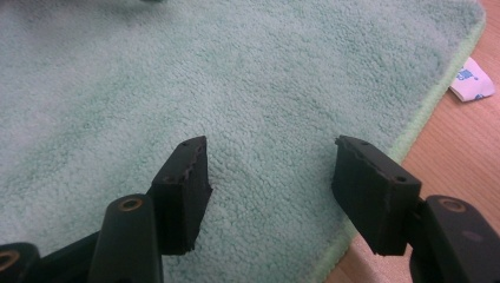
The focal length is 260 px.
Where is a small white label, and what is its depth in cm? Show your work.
Location: (471, 80)
Opposite edges: (459, 71), (485, 97)
Size in pixels = √((485 - 459)² + (97 - 71)²) = 37 px
Actual size ≈ 1.8 cm
Depth = focal length · actual size / size in pixels = 260 · 1.8 / 37 = 12.6 cm
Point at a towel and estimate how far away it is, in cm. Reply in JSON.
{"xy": [236, 71], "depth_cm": 13.0}
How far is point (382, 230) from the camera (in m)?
0.068
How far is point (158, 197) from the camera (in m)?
0.068
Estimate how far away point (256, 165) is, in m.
0.100
